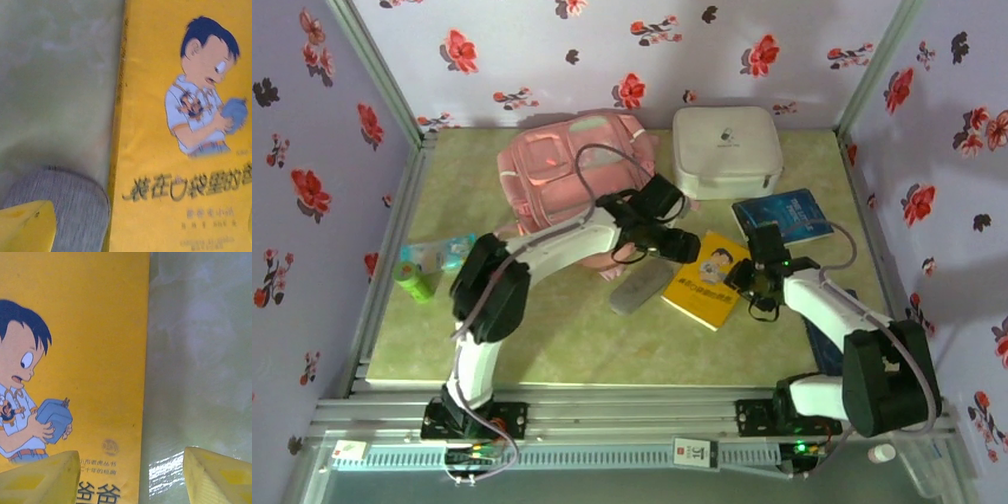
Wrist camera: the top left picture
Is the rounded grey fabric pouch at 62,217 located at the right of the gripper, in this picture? no
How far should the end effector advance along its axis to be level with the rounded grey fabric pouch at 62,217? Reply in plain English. Measured along the approach axis, the fingertips are short of the rounded grey fabric pouch at 62,217 by 28 millimeters.
